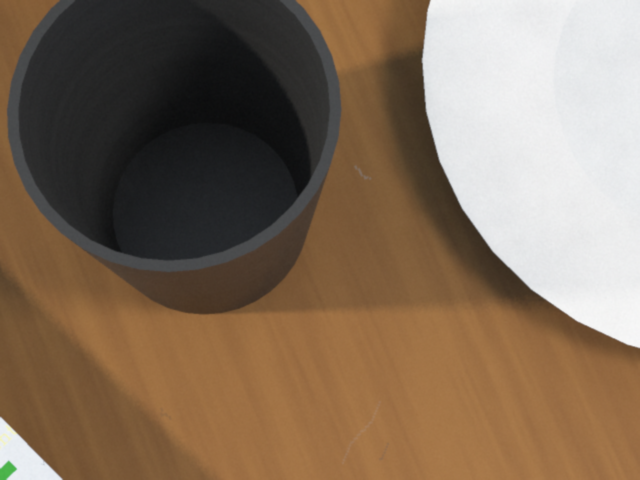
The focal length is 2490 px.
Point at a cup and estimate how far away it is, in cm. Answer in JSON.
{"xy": [178, 140], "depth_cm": 75.4}
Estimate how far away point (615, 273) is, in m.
0.73
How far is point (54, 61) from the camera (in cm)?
67.6
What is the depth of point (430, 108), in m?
0.74
